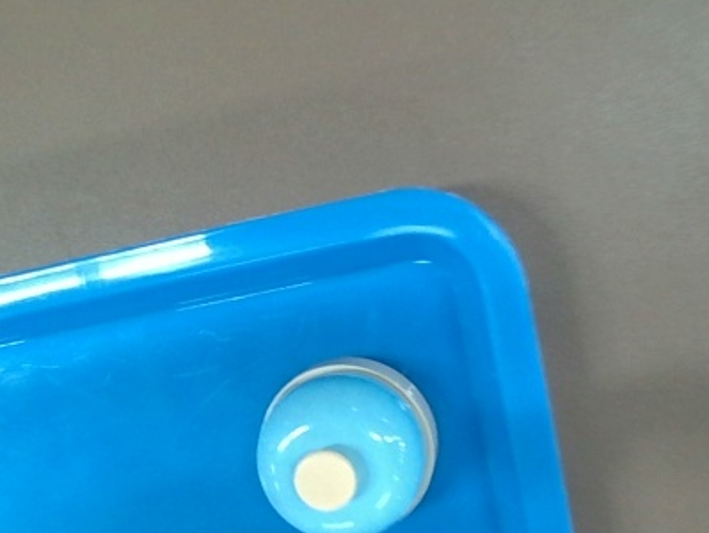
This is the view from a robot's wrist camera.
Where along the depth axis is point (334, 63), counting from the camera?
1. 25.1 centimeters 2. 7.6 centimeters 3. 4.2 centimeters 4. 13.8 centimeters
1
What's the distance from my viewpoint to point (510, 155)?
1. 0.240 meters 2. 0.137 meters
1
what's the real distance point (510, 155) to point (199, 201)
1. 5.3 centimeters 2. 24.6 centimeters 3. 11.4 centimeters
3
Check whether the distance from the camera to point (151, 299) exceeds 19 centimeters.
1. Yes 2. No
1
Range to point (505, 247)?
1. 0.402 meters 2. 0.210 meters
2
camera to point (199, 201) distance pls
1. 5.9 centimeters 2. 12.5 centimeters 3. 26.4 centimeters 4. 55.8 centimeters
3
